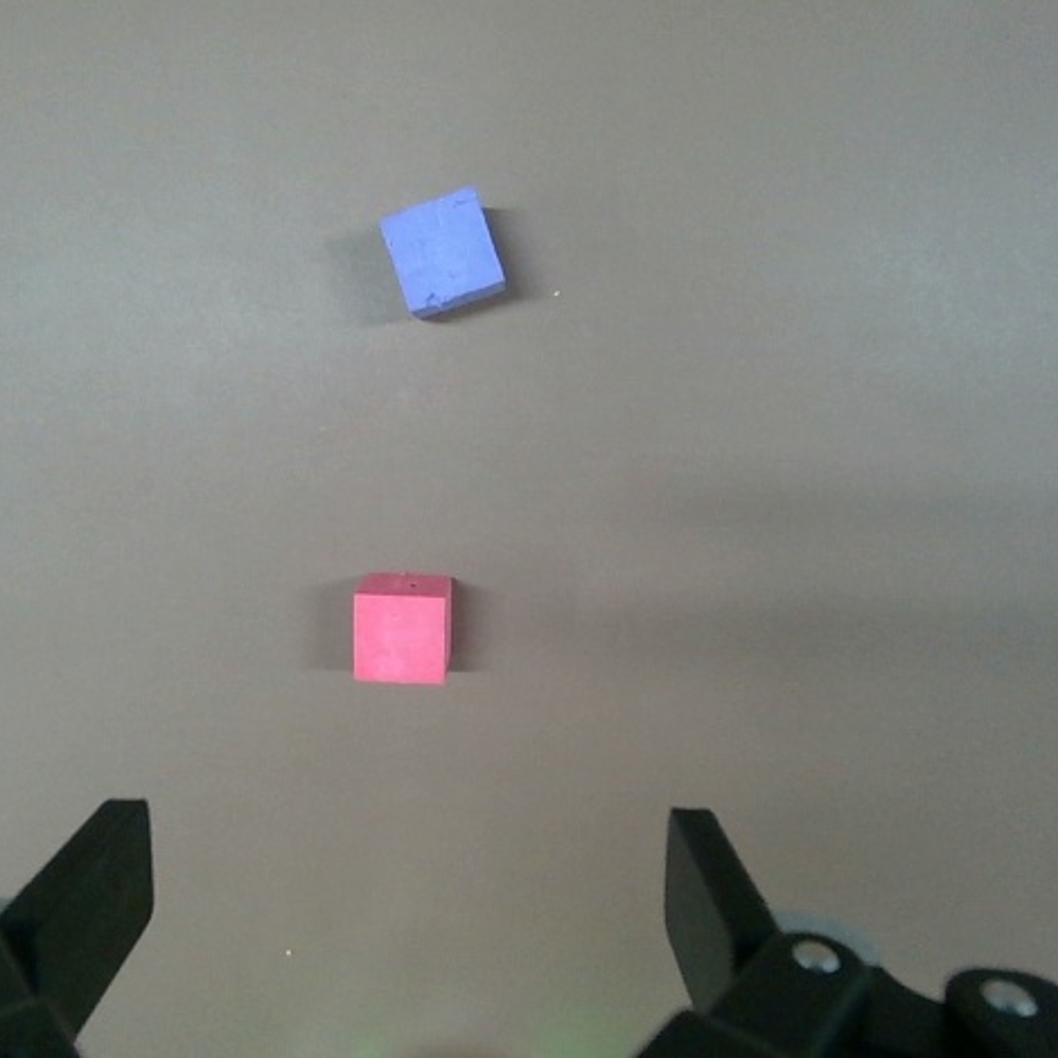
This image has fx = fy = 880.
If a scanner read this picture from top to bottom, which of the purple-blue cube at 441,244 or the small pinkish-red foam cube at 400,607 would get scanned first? The purple-blue cube.
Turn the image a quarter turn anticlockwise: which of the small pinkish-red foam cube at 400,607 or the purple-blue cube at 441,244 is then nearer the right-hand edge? The small pinkish-red foam cube.
